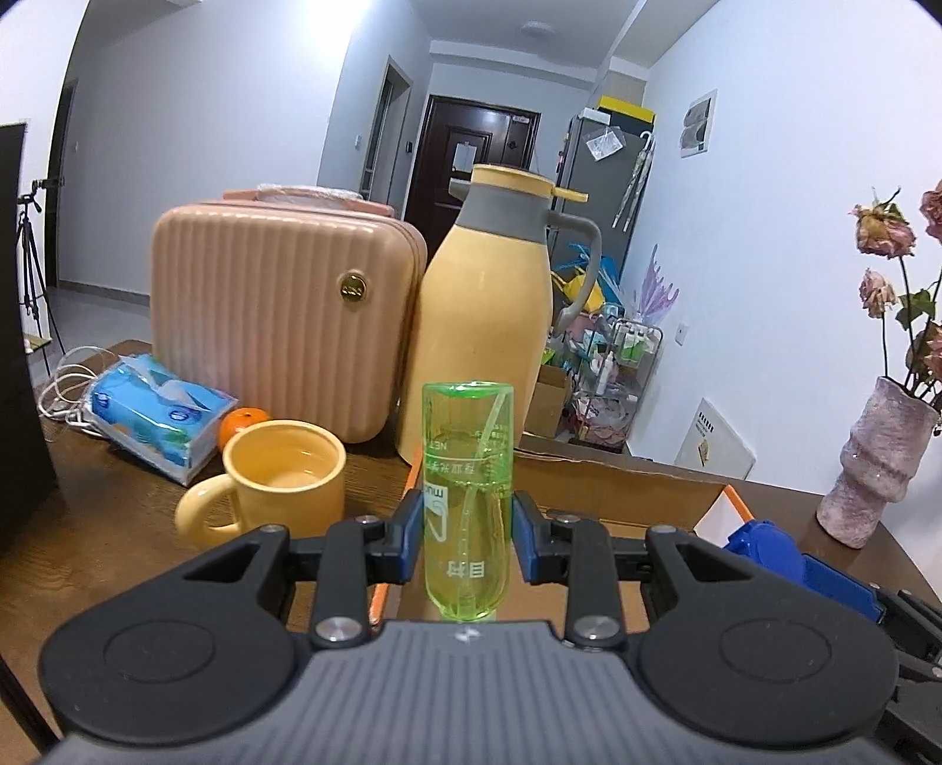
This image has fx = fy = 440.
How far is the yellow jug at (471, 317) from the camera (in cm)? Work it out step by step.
Physical size ~ 13.1 cm
Edges: (416, 302), (545, 339)
Apparent size = sqrt((545 - 416)**2 + (339 - 302)**2) = 134 px
Depth = focal length * physical size / apparent size = 440 * 13.1 / 134 = 43.0 cm
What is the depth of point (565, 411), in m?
2.304
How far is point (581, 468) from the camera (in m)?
0.410
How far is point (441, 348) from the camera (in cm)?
41.0
